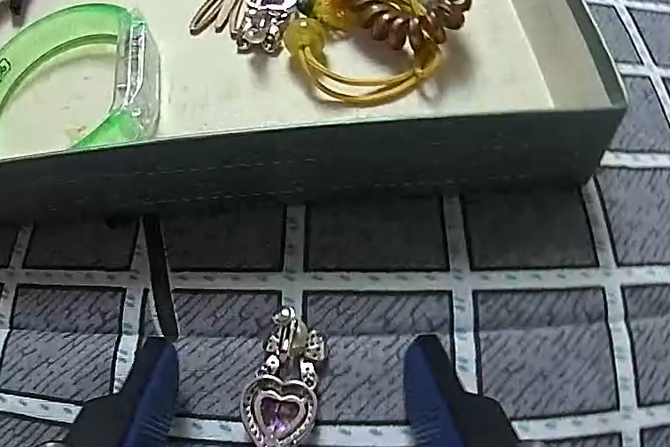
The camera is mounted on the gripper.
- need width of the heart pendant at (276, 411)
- 1.8 centimeters
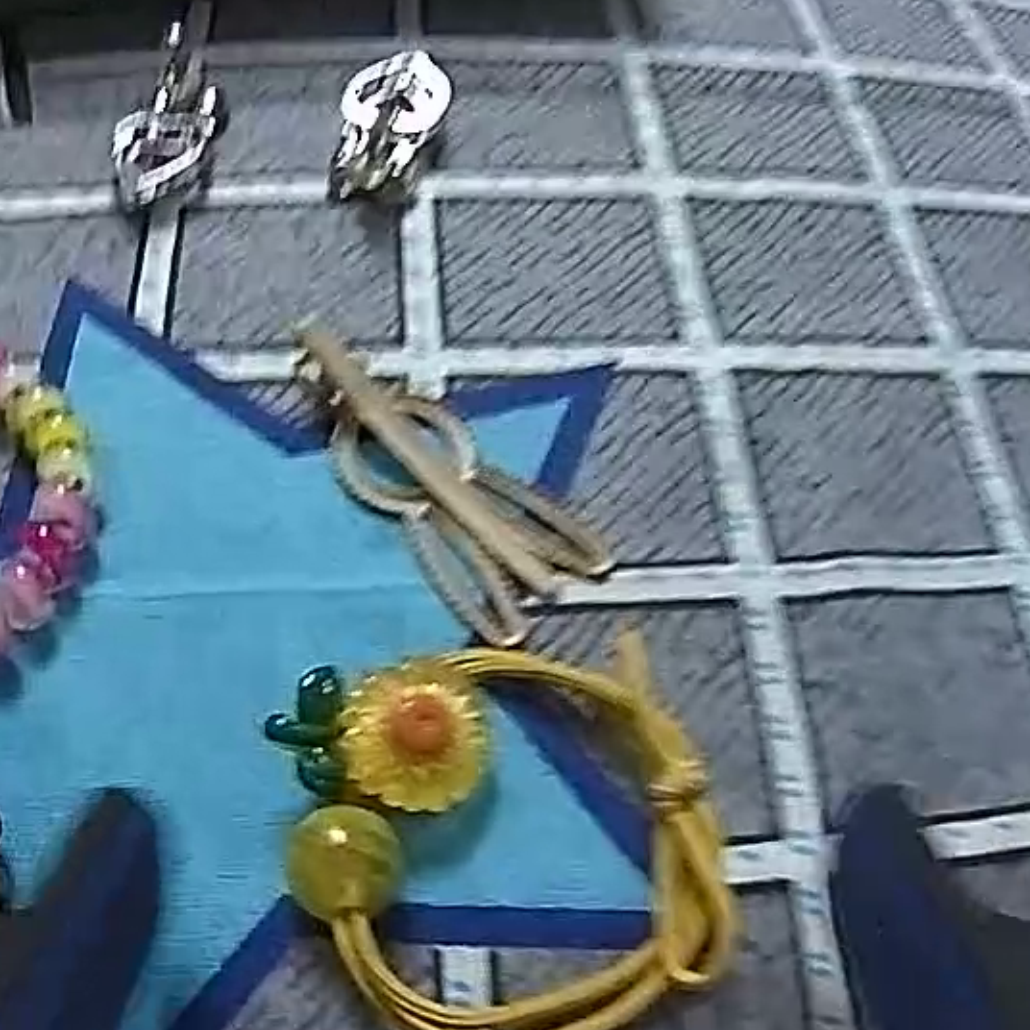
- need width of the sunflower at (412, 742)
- 1.8 centimeters
